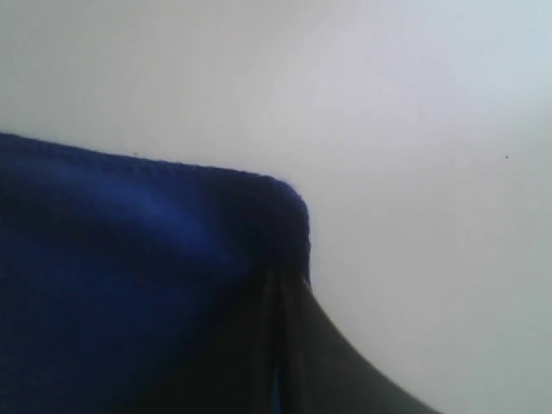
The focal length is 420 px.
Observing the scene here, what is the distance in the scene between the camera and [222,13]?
0.136m

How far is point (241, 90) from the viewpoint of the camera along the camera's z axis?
0.439 feet

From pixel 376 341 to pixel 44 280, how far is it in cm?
9.9

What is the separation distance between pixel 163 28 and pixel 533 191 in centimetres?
16.2

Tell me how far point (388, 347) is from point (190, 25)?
120mm

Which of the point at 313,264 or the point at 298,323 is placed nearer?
the point at 298,323

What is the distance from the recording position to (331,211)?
14.0cm

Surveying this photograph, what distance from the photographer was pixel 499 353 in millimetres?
159

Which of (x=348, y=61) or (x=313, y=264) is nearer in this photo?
(x=313, y=264)

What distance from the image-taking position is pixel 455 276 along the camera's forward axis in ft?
0.515

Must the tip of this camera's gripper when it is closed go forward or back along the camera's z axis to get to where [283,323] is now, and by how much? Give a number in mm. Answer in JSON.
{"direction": "back", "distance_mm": 30}

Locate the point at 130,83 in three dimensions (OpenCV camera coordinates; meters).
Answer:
(-0.040, -0.030, 0.120)

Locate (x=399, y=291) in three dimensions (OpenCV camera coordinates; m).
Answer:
(0.042, 0.035, 0.145)

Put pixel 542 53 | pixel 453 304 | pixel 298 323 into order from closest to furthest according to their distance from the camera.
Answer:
pixel 298 323, pixel 453 304, pixel 542 53

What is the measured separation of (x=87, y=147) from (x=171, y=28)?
0.144 ft

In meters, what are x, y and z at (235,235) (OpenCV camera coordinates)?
(-0.012, 0.013, 0.124)

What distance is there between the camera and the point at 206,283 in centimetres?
12.1

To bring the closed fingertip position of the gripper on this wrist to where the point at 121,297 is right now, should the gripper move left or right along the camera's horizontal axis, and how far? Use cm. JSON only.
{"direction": "left", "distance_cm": 4.1}

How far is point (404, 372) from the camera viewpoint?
5.52 inches

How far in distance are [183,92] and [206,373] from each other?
0.083 m

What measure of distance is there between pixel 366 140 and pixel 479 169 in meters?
0.055

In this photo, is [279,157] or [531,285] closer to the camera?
[279,157]

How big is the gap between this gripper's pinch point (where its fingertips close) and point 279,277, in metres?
0.014

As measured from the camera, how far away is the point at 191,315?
119mm

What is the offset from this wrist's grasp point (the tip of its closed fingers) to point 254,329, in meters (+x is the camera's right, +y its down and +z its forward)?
(-0.003, -0.004, -0.036)

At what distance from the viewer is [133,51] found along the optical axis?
0.399 feet

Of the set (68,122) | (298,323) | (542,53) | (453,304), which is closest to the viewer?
(298,323)
